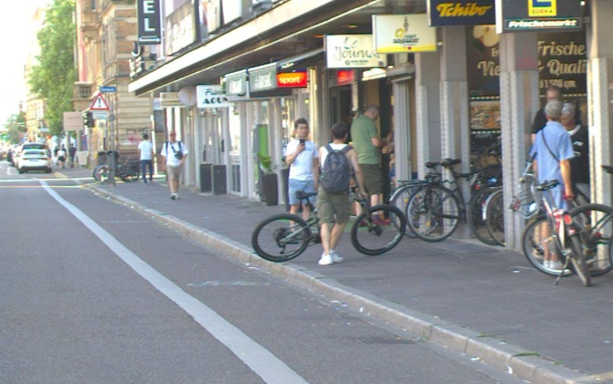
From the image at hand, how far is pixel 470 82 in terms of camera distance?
26731 millimetres

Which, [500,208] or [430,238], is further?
[430,238]

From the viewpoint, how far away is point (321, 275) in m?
22.8

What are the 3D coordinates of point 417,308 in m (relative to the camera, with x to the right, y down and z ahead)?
(0.96, 1.00, 18.15)

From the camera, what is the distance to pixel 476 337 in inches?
591

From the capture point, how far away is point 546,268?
19092mm

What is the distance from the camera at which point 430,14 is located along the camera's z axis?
87.7 feet

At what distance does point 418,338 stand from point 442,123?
40.7ft

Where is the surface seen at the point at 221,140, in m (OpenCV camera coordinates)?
(-2.43, -1.48, 59.93)

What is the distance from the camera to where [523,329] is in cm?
1544

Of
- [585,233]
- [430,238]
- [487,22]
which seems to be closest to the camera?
[585,233]

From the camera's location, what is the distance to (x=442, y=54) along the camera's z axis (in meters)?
26.8

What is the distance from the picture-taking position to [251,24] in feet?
137

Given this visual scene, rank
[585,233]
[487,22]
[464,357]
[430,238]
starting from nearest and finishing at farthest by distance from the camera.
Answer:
[464,357], [585,233], [487,22], [430,238]

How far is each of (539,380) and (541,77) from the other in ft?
34.5

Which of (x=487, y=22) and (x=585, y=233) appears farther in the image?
(x=487, y=22)

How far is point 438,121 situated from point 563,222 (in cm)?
932

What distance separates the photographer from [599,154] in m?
22.3

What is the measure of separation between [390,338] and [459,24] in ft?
25.5

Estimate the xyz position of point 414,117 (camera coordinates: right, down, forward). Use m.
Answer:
(1.56, -1.06, 30.08)

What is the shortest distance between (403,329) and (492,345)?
2.79 meters

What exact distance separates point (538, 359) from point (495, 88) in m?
15.3
